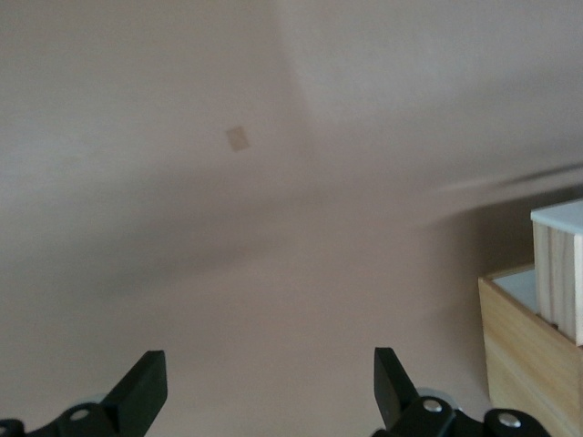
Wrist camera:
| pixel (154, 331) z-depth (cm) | 54.1 |
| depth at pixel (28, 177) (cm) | 46.6 |
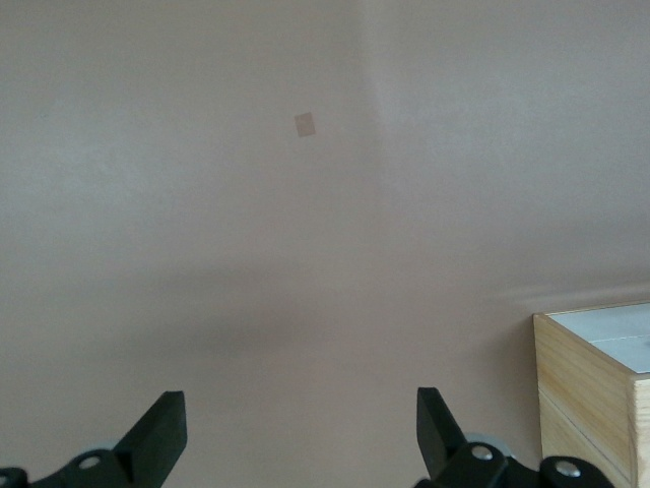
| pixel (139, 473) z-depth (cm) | 11.6 |
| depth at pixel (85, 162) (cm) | 55.9 |
